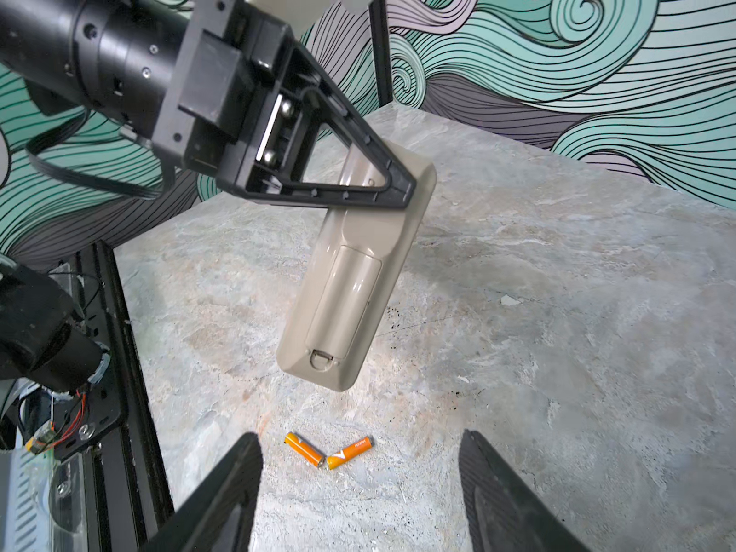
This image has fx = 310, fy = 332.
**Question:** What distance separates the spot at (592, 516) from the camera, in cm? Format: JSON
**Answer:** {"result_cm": 24.6}

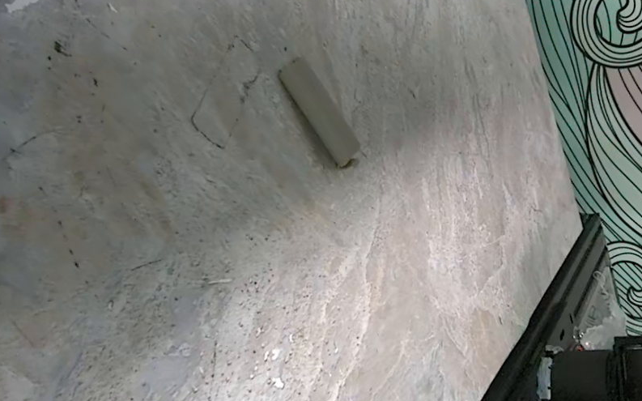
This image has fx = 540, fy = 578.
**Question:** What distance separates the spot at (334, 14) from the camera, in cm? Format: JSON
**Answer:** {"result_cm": 33.8}

